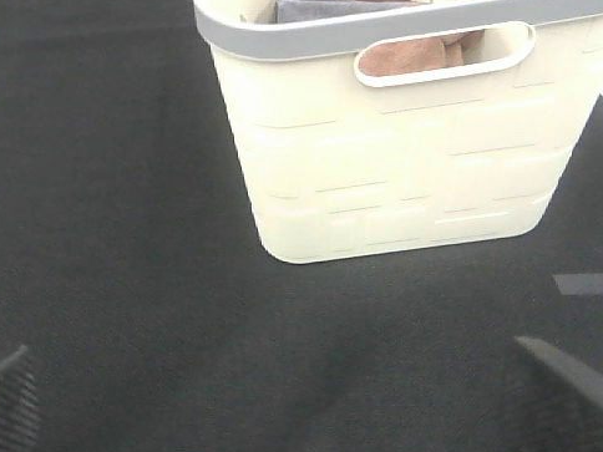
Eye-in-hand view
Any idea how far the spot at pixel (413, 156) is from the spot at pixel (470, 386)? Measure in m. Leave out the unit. 0.142
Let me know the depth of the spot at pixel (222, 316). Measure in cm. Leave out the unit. 40.8
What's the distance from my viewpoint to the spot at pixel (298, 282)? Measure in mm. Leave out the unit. 424
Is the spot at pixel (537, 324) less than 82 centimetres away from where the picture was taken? Yep
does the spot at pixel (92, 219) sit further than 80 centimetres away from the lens Nope
